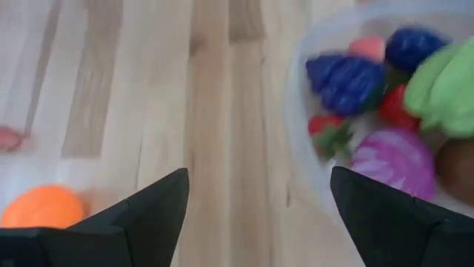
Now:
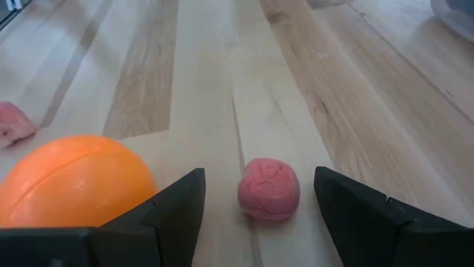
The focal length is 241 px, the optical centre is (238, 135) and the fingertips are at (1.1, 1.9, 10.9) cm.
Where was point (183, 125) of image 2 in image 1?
[108, 156]
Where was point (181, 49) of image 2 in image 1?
[118, 73]
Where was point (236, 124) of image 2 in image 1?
[138, 162]
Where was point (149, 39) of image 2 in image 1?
[97, 54]
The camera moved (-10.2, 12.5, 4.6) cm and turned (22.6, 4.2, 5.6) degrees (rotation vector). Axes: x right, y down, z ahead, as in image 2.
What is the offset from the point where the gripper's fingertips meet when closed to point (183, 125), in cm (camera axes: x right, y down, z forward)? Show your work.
Same point in image 1: (108, 156)
Lens distortion: small
Corrected for the turn = (108, 156) rotated by (-22.6, -4.2, -5.6) degrees = (72, 282)
Parallax in y = 282 - 125 = 157 px
Pixels from centre = 282 - 135 = 147 px
Depth = (focal length * move down - pixels from centre * move ahead) / parallax = (241 * 12.5 - 147 * 4.6) / 157 = (3012.5 - 676.2) / 157 = 2336.3 / 157 = 14.9 cm
Right of the camera = (x - centre x) * depth / focal length = (183 - 238) * 14.9 / 241 = -3.4 cm
Down from the camera = (y - centre y) * depth / focal length = (125 - 135) * 14.9 / 241 = -0.6 cm
Offset = (right, down, depth) - fingertips = (-3.4, -0.6, 14.9) - (1.1, 1.9, 10.9) = (-4.5, -2.5, 4.0) cm
Between the fingers? no
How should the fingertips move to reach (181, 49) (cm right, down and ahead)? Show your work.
Same point in image 1: (118, 73)
Lens distortion: small
Corrected for the turn = (118, 73) rotated by (-22.6, -4.2, -5.6) degrees = (96, 182)
Parallax in y = 182 - 49 = 133 px
Pixels from centre = 182 - 135 = 47 px
Depth = (focal length * move down - pixels from centre * move ahead) / parallax = (241 * 12.5 - 47 * 4.6) / 133 = (3012.5 - 216.2) / 133 = 2796.3 / 133 = 21.0 cm
Right of the camera = (x - centre x) * depth / focal length = (181 - 238) * 21.0 / 241 = -5.0 cm
Down from the camera = (y - centre y) * depth / focal length = (49 - 135) * 21.0 / 241 = -7.5 cm
Offset = (right, down, depth) - fingertips = (-5.0, -7.5, 21.0) - (1.1, 1.9, 10.9) = (-6.1, -9.4, 10.1) cm
Between the fingers? no
